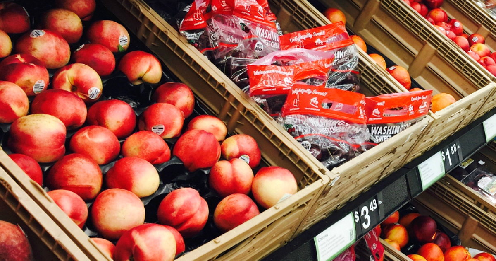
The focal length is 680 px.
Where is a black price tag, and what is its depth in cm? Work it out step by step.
Location: (368, 214)
Opposite edges: (356, 239), (382, 192)
Size in pixels = √((382 − 356)² + (239 − 192)²) = 54 px
Physical size ≈ 9.9 cm
Depth = focal length × physical size / size in pixels = 680 × 9.9 / 54 = 124.7 cm
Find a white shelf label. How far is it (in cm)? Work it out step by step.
Location: (431, 170)
Opposite edges: (422, 189), (440, 151)
Size in pixels = √((440 − 422)² + (189 − 151)²) = 42 px
Physical size ≈ 9.0 cm
Depth = focal length × physical size / size in pixels = 680 × 9.0 / 42 = 145.7 cm
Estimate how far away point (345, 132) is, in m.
1.255
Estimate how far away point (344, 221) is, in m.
1.209
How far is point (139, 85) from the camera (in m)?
1.220
